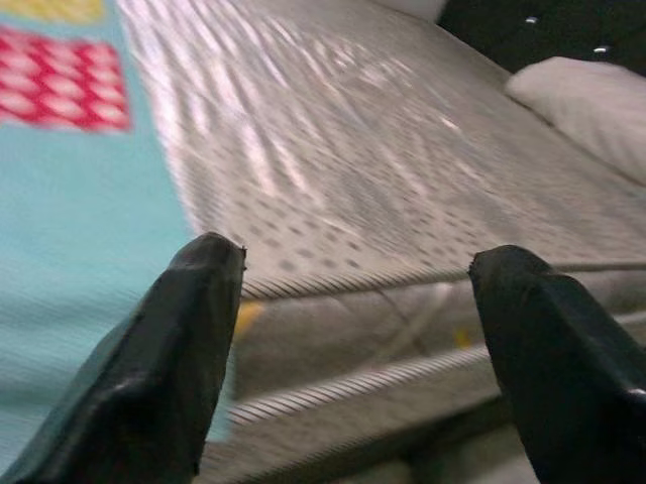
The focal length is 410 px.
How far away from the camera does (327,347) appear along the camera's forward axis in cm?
24.8

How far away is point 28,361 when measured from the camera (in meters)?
0.159

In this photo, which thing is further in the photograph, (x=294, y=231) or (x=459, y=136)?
(x=459, y=136)

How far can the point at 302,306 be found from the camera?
0.231 metres

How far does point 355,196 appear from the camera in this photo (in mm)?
338

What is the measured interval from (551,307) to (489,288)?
0.025 m

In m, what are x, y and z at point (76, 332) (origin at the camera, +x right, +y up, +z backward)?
(-0.102, -0.039, -0.168)

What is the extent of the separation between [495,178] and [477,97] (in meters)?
0.435

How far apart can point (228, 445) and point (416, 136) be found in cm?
40.3

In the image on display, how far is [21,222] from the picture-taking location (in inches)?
7.30

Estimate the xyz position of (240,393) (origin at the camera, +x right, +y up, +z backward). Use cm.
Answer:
(-4.6, -8.7, -22.7)

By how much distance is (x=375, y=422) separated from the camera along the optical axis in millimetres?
355

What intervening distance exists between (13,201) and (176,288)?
0.177 m

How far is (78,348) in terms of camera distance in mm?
167

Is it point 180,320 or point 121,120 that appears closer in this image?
point 180,320

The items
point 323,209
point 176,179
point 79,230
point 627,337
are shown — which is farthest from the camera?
point 323,209

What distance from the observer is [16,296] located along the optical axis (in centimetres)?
15.9

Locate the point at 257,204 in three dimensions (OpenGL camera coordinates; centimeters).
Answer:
(-4.5, 2.3, -28.0)

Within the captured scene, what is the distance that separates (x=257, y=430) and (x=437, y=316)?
0.144m

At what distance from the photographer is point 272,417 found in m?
0.245

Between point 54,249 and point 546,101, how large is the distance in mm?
1093

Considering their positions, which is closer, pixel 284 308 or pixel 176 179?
pixel 284 308

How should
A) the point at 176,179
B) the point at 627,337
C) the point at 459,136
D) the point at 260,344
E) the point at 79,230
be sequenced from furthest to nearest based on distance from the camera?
the point at 459,136, the point at 176,179, the point at 260,344, the point at 79,230, the point at 627,337
